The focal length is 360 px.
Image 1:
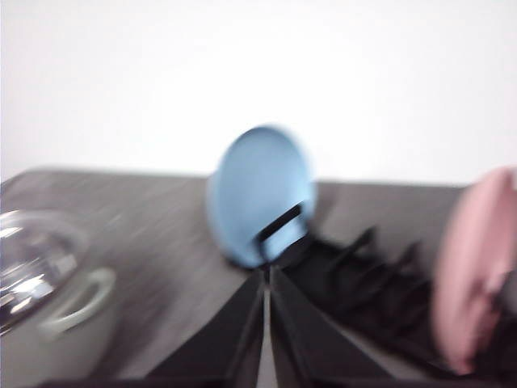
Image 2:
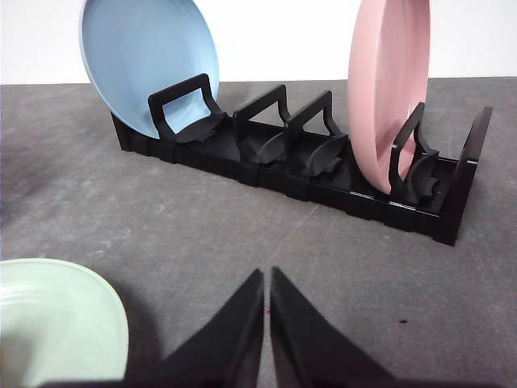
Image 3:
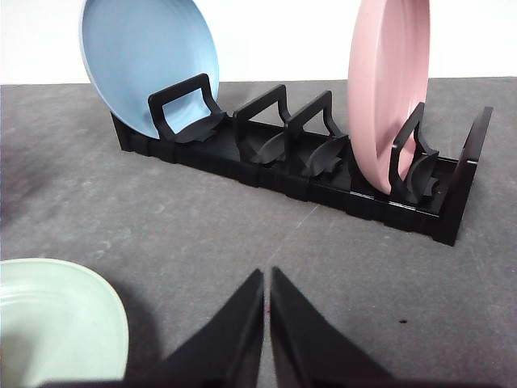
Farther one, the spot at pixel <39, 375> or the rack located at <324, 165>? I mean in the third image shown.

the rack located at <324, 165>

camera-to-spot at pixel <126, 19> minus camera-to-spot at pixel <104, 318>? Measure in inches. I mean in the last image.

7.4 inches

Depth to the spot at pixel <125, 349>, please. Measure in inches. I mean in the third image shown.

8.4 inches

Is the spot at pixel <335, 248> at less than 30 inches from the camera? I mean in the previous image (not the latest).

yep

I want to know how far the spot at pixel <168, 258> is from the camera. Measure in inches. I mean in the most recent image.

12.1 inches

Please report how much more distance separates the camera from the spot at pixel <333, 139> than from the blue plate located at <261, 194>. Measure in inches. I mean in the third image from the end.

7.3 inches

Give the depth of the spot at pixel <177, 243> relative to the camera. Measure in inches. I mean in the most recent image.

12.7 inches

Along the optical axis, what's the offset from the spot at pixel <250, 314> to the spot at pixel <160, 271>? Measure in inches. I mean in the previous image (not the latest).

7.9 inches

